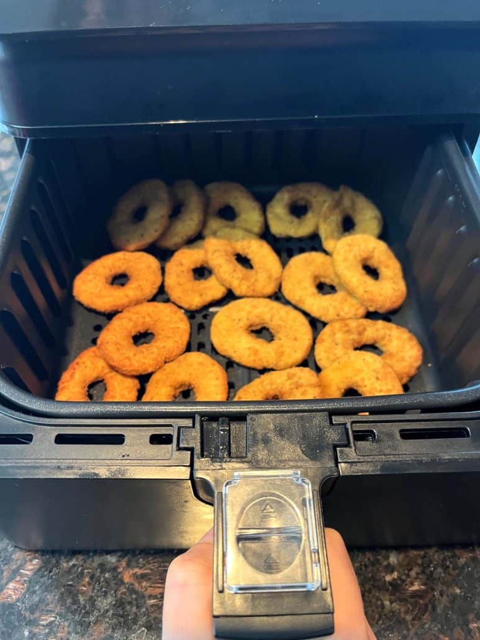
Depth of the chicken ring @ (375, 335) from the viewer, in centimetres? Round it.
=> Roughly 47 centimetres.
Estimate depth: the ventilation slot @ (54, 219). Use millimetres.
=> Its depth is about 460 millimetres.
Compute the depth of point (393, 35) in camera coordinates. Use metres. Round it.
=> Maybe 0.38 metres.
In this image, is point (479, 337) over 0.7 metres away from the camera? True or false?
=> False.
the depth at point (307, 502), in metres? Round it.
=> It's 0.31 metres away.
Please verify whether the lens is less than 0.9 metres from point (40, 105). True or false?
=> True.
